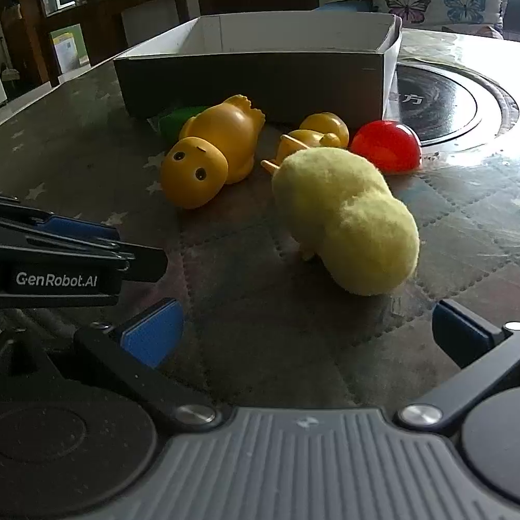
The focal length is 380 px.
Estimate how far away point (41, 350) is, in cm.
6.5
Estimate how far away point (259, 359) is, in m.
0.17
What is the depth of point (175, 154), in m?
0.23
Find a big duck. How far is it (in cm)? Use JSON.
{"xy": [214, 153], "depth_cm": 23.8}
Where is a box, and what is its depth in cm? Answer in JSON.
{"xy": [255, 85], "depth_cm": 32.7}
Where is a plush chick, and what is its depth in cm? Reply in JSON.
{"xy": [349, 223], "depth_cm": 16.8}
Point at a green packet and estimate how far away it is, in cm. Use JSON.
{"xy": [172, 119], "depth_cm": 31.4}
